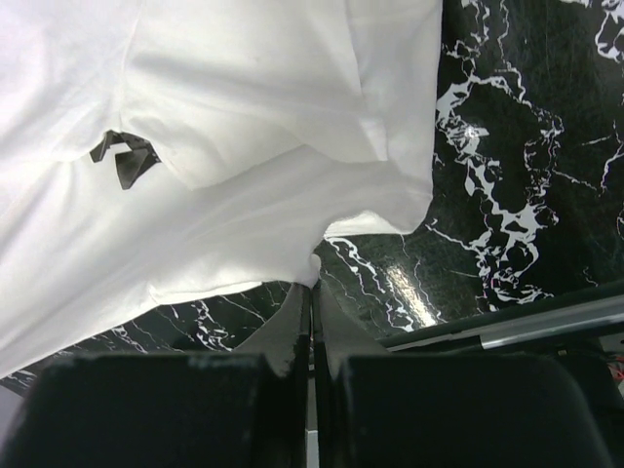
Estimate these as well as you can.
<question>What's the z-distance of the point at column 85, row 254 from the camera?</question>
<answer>I'd estimate 14.6 in.</answer>
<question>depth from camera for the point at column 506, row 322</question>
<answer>I'd say 14.6 in.</answer>
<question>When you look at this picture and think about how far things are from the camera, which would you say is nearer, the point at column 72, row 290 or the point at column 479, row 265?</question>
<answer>The closer one is the point at column 479, row 265.</answer>
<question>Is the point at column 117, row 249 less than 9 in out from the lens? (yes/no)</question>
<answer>no</answer>
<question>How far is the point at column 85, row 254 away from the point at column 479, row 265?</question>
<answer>Around 14.5 in, point to point.</answer>
